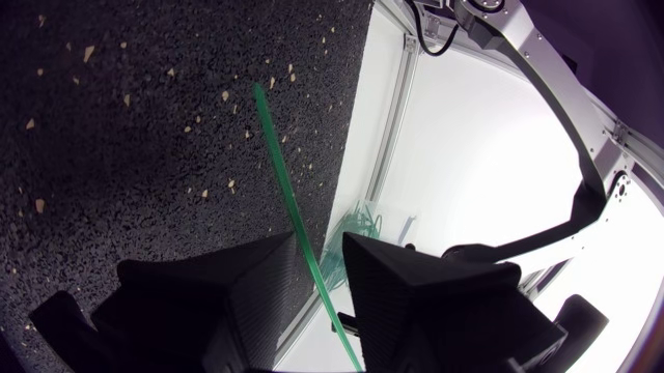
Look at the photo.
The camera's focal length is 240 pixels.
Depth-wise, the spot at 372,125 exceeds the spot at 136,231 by 40.7 cm.
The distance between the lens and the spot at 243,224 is 17.2 cm.
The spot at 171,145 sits 9.4 cm from the camera.
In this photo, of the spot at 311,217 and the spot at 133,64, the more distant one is the spot at 311,217.
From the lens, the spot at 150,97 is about 7.4 cm away.
